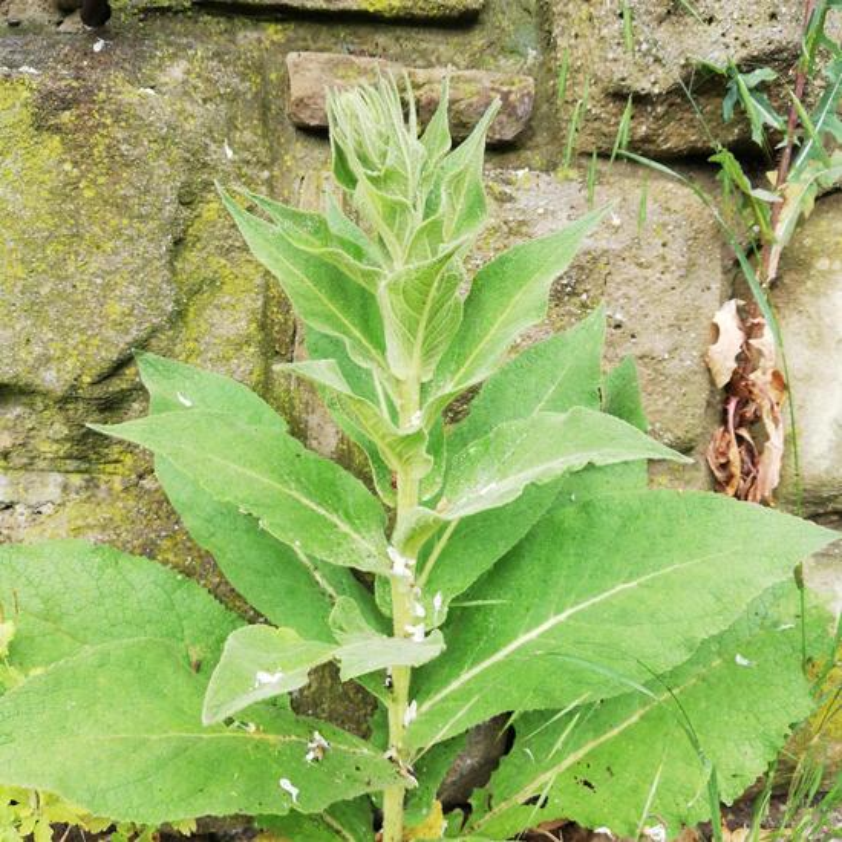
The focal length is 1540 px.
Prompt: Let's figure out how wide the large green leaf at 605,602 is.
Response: 0.12 meters

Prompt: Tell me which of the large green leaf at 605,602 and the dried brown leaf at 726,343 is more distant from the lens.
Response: the dried brown leaf

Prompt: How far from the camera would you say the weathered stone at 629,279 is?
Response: 1.20 meters

